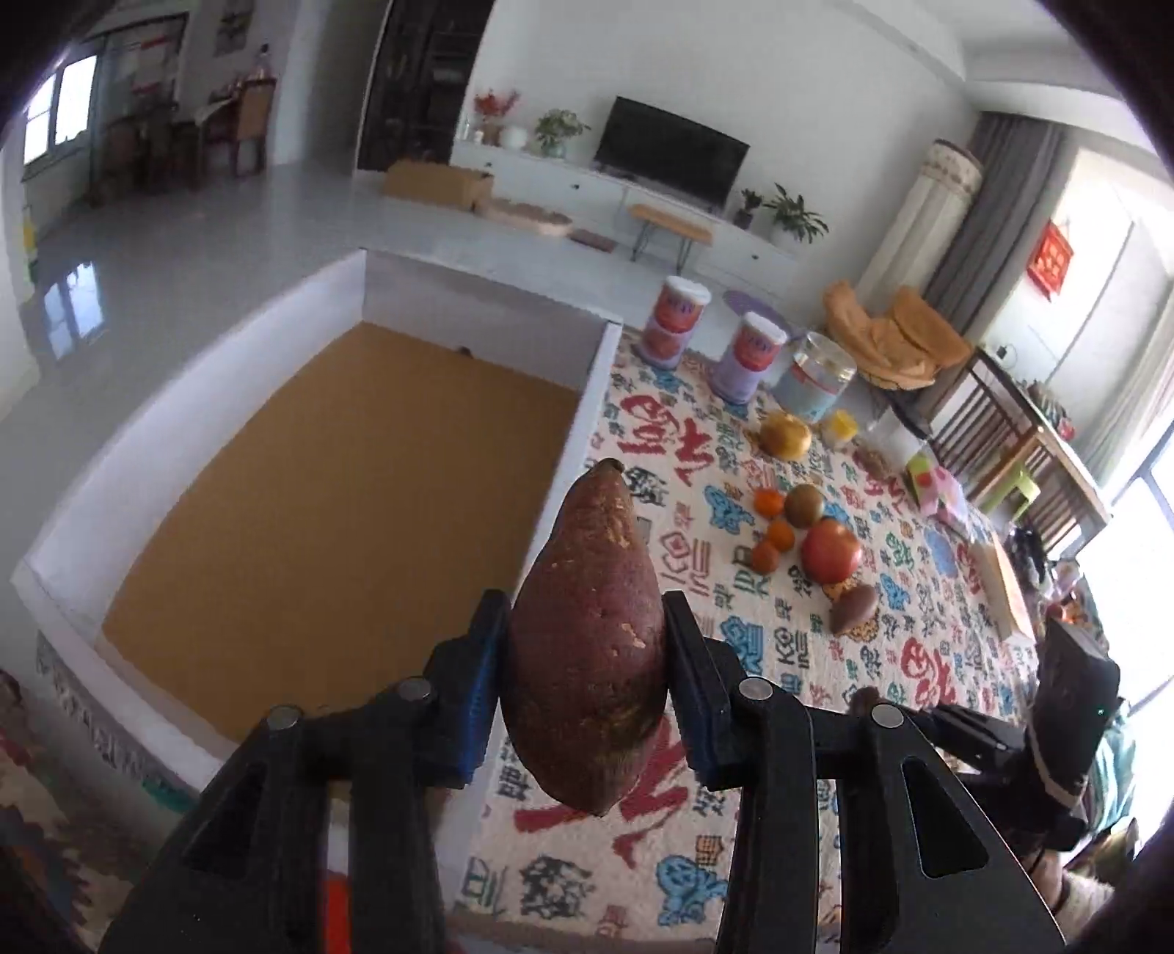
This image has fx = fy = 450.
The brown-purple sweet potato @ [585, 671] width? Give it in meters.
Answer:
About 0.037 m.
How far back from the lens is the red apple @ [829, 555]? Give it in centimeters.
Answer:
It's roughly 39.7 cm from the lens.
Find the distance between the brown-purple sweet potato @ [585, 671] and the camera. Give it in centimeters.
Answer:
It's roughly 9.4 cm from the lens.
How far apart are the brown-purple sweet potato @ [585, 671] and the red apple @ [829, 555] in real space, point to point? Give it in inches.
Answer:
About 15.4 in, straight-line.
